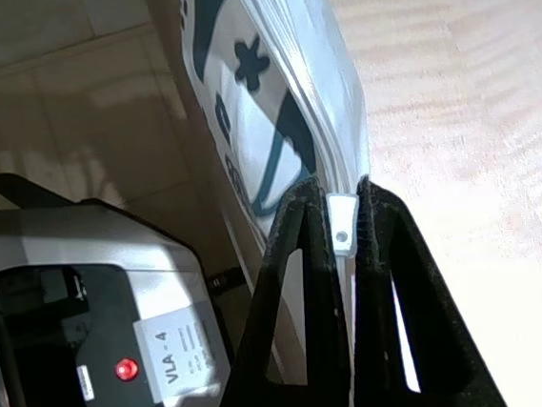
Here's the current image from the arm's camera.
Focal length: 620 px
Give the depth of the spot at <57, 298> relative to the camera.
80.0 cm
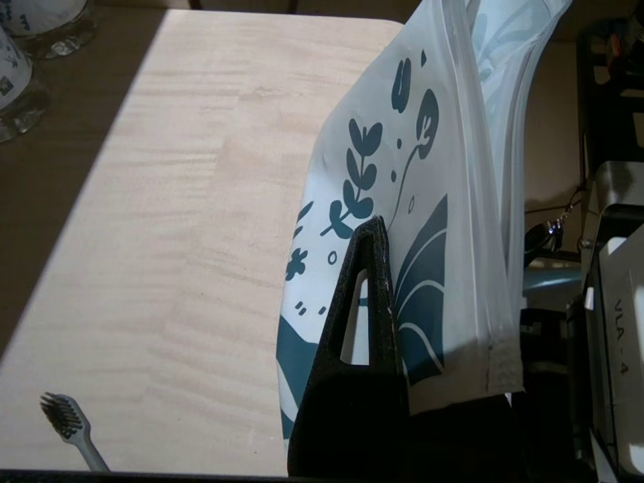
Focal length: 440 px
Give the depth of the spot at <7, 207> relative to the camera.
28.1 cm
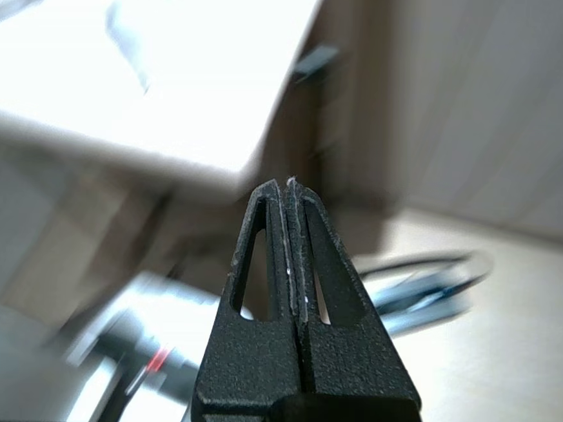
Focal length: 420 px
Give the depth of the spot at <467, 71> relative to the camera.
65.9 cm
